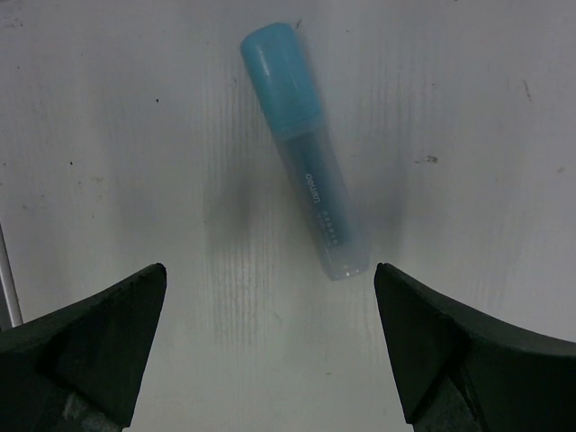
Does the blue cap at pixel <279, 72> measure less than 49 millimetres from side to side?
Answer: Yes
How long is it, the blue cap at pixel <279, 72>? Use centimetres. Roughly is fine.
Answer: 5 centimetres
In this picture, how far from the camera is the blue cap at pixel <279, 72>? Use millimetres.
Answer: 147 millimetres
